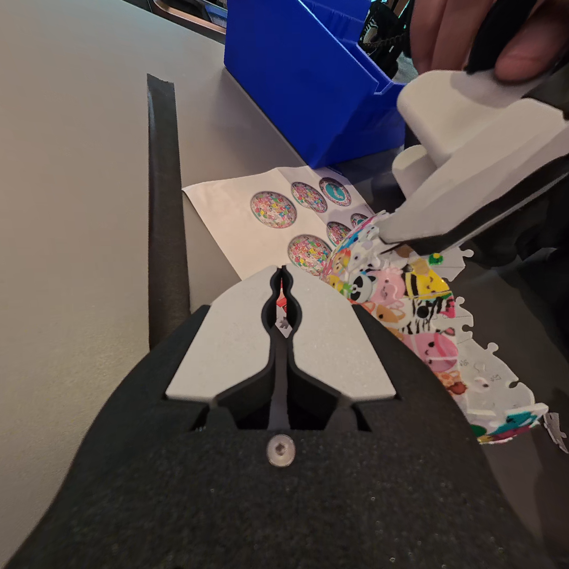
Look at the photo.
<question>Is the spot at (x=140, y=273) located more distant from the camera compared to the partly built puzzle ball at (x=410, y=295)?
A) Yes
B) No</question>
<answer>A</answer>
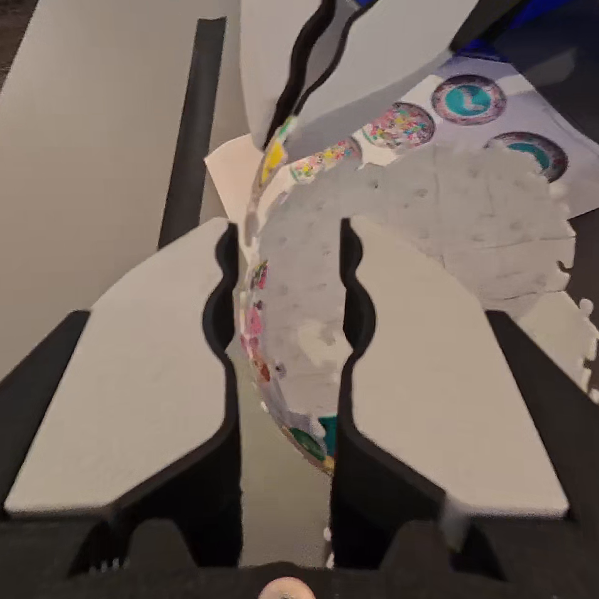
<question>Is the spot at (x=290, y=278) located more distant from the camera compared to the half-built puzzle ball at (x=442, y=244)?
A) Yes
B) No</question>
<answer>B</answer>
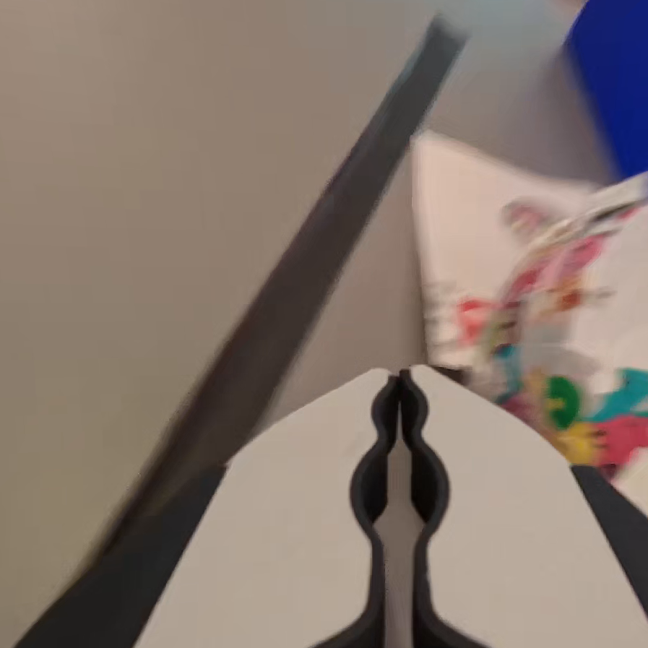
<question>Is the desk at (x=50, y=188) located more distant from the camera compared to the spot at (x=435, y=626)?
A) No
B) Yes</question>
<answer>B</answer>
